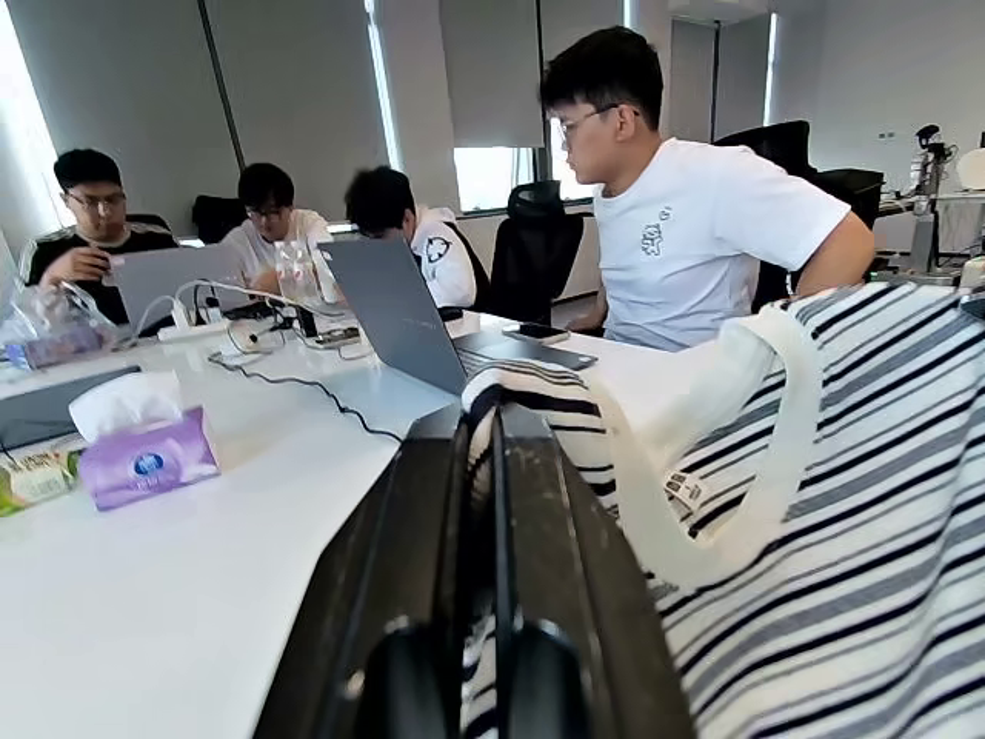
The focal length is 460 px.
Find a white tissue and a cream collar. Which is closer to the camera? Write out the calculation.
White tissue: at (128, 404), depth ~ 50.7 cm
Cream collar: at (776, 445), depth ~ 15.1 cm
Depths: 15.1 < 50.7
Answer: cream collar
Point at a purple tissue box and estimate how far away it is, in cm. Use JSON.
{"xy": [146, 459], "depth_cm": 47.9}
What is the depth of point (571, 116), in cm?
87.7
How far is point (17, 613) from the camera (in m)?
0.336
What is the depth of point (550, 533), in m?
0.059
